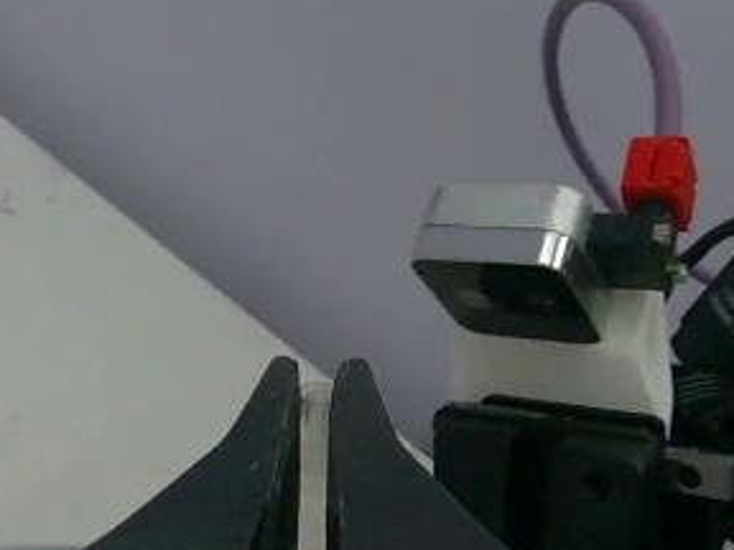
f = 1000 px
**checking depth order, pixel 533,434 or pixel 126,322 nearer the camera? Format: JSON**
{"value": "pixel 533,434"}

**Report the depth value at pixel 686,212. [centimeters] Format: JSON**
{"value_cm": 24.2}

**For the log: distance between pixel 126,322 and pixel 579,329 (centimeters)? Format: JSON**
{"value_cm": 51.2}

**What's the range from the camera to pixel 105,467 (centimeters)? Format: JSON**
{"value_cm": 58.8}

